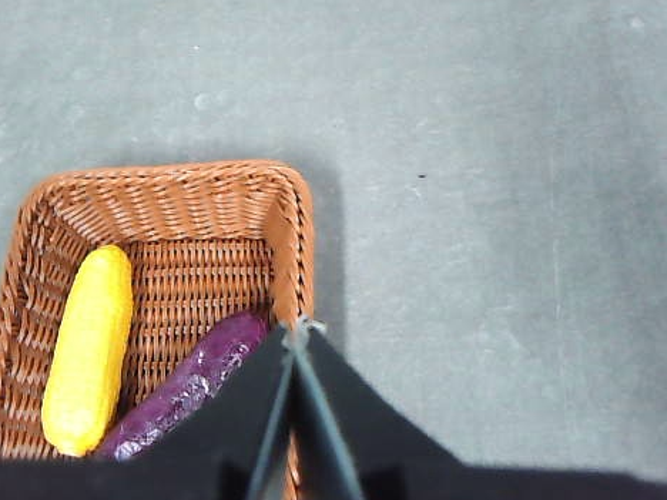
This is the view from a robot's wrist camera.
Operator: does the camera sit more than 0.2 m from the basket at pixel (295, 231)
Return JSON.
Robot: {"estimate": true}
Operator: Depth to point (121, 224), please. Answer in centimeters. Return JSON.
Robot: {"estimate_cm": 43.9}
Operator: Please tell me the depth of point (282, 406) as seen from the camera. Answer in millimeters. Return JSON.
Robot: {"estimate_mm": 102}
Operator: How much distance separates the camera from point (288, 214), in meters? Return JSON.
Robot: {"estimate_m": 0.407}
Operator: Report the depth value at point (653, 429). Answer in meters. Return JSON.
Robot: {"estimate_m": 0.407}
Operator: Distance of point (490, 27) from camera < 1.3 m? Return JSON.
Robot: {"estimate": true}
